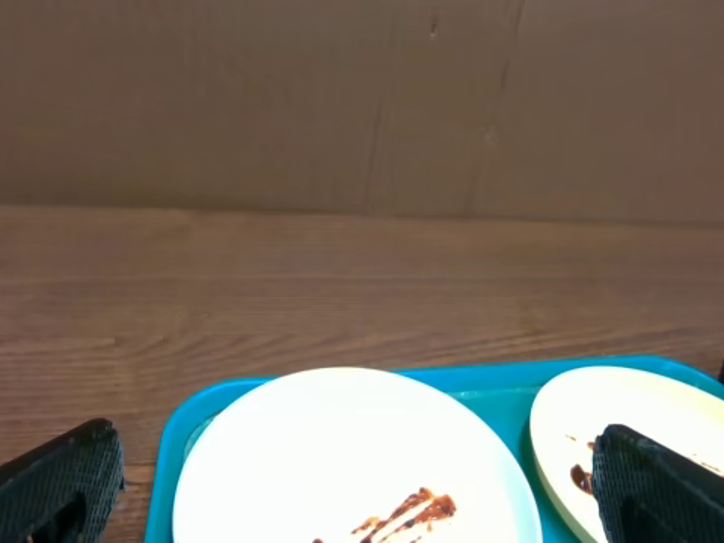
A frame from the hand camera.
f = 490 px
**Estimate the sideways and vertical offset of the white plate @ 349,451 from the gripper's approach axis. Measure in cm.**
left 0.5 centimetres; down 15.6 centimetres

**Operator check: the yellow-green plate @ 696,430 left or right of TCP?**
right

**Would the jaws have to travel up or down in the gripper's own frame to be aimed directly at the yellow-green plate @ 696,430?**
down

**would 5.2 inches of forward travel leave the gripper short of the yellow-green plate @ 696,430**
yes

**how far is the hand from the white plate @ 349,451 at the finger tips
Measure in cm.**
21.5 centimetres

